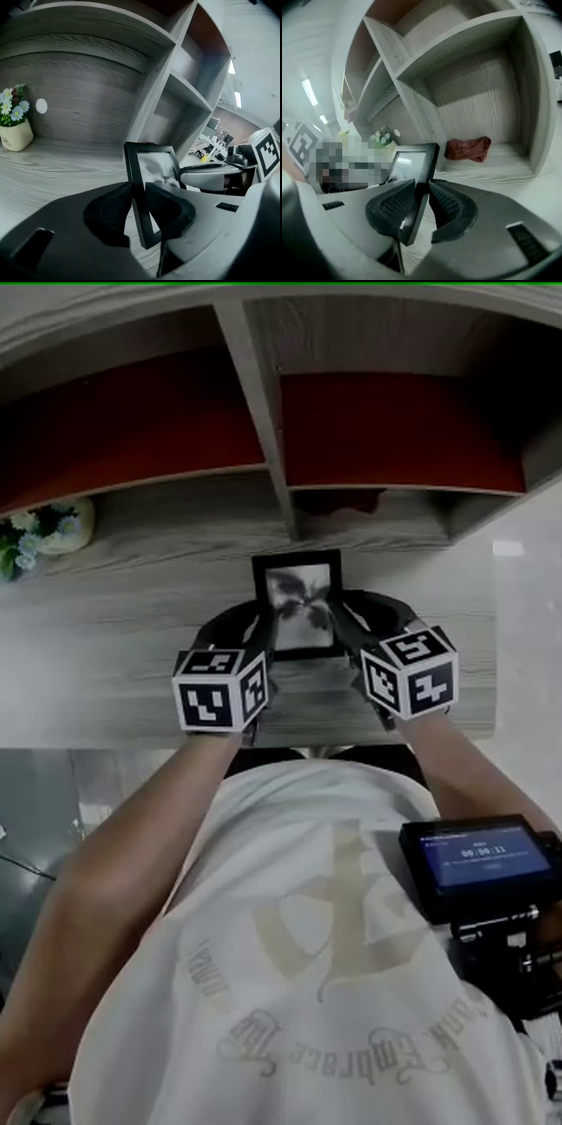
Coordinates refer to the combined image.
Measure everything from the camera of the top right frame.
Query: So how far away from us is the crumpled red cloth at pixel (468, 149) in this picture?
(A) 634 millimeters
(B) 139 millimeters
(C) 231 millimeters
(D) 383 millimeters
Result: C
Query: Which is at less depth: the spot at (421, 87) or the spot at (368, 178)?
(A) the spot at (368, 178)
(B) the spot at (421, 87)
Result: A
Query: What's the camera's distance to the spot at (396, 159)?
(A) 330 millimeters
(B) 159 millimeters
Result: B
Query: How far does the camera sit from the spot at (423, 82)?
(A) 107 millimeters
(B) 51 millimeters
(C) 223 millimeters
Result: C
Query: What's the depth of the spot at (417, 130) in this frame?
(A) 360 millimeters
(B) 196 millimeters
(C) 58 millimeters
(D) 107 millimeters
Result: B
